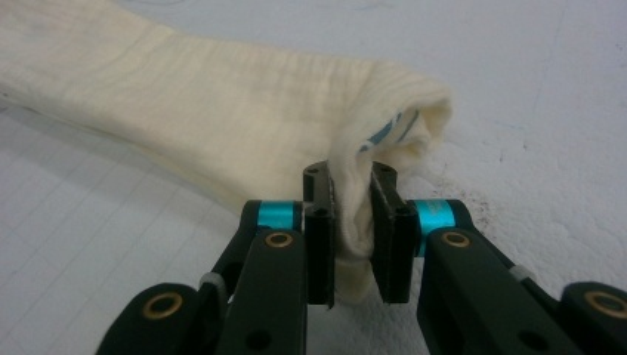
the cloth seen at (207,111) camera distance = 12.7 centimeters.
point (494,55) or point (37,133) in front = Point (494,55).
depth of point (190,123) = 12.4 centimeters.
depth reading for point (400,339) = 9.4 centimeters.
point (99,178) depth = 14.6 centimeters.
estimated depth of point (274,207) = 7.9 centimeters.
point (281,104) depth = 12.1 centimeters.
